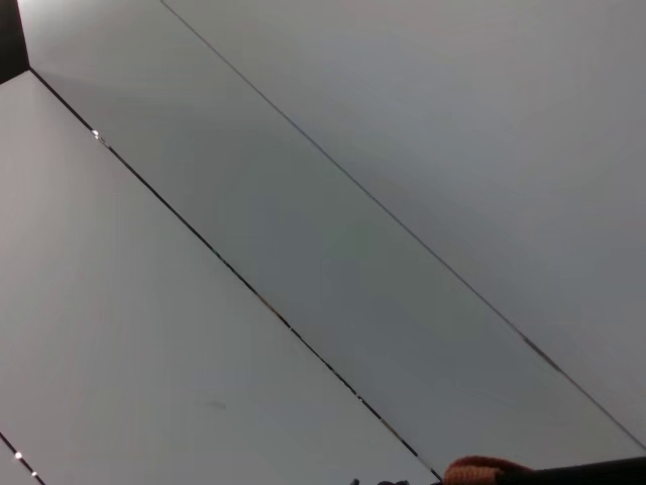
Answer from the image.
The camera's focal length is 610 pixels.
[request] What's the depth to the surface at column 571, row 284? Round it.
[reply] about 53 cm
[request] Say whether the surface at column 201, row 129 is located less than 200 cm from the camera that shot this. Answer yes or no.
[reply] yes
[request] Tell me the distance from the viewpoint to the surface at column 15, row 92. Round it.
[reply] about 110 cm
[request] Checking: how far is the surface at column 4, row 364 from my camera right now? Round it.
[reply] about 89 cm
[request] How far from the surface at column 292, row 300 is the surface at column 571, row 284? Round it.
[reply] about 49 cm
